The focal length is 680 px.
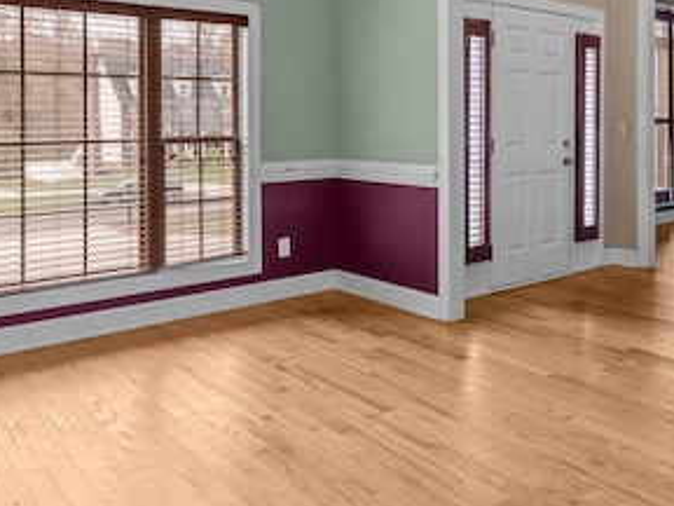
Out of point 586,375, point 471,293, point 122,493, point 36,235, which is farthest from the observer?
point 471,293

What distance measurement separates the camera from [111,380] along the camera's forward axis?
145 inches

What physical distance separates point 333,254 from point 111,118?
1.87 meters

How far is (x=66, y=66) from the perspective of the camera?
13.7 feet

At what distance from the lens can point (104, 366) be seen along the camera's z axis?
391 cm

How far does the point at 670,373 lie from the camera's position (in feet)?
10.9

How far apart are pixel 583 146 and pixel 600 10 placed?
47.5 inches

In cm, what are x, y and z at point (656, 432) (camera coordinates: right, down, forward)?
(130, 72, 272)

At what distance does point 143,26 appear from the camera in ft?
14.2

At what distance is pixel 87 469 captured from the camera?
2773 mm

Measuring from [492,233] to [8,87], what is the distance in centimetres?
327

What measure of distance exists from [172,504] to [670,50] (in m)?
8.50

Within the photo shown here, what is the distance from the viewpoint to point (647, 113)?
17.9 ft

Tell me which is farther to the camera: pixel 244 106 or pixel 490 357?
pixel 244 106

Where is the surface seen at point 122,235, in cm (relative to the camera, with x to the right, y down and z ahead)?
(-129, -14, 448)

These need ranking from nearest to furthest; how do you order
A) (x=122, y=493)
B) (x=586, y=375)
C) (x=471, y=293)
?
(x=122, y=493), (x=586, y=375), (x=471, y=293)

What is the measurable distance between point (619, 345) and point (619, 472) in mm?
1487

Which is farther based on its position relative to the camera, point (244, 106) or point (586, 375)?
point (244, 106)

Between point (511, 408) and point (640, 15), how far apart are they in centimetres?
399

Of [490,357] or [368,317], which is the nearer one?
[490,357]

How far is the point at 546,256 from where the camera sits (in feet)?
17.8

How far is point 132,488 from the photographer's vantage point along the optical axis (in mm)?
2611

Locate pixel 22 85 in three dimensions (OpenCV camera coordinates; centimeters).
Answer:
(-175, -97, 405)
